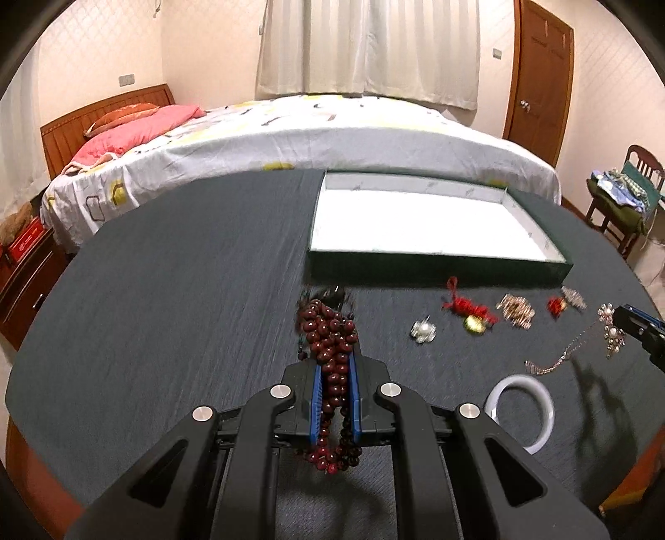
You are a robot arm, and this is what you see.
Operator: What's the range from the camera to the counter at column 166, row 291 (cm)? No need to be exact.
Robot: 24 centimetres
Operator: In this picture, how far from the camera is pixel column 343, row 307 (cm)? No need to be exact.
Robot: 22 centimetres
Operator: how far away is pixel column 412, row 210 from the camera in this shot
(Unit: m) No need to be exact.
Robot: 0.35 metres
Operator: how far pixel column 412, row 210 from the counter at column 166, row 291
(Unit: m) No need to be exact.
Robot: 0.34 metres
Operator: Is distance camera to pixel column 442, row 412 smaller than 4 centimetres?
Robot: No
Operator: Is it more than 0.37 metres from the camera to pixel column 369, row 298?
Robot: No
